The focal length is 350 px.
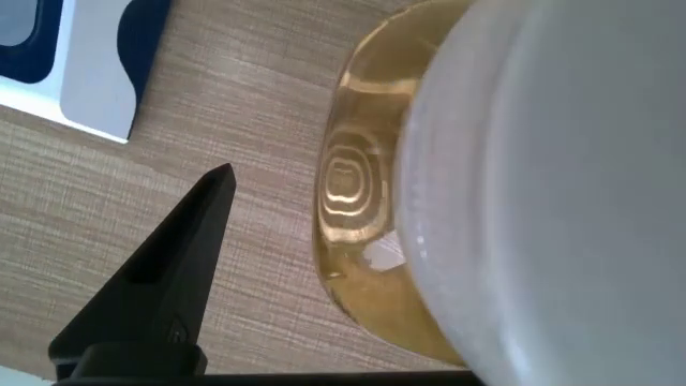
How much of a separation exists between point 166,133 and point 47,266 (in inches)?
3.96

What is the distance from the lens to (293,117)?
7.55 inches

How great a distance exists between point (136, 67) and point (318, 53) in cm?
9.7

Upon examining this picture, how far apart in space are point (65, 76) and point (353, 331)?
0.19 metres

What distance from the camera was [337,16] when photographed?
0.626 ft

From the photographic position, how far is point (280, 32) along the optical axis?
191mm

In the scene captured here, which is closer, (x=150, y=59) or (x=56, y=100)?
(x=56, y=100)

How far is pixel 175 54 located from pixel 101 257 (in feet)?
0.40

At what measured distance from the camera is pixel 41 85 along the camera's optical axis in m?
0.14

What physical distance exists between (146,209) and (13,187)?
76 millimetres

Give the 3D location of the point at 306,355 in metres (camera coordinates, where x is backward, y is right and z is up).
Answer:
(-0.194, -0.021, -0.092)

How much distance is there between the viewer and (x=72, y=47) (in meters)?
0.15

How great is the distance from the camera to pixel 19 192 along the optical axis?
0.19 meters

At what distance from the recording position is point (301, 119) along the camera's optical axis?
0.19 meters

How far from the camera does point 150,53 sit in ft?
0.62

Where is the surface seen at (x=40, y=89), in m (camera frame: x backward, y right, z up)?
(-0.144, -0.127, 0.042)

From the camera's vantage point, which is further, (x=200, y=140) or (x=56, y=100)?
(x=200, y=140)

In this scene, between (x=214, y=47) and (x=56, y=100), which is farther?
(x=214, y=47)

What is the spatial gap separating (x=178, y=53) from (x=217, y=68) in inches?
0.91

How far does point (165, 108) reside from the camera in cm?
19.2

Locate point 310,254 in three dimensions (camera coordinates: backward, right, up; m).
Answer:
(-0.194, -0.018, -0.035)
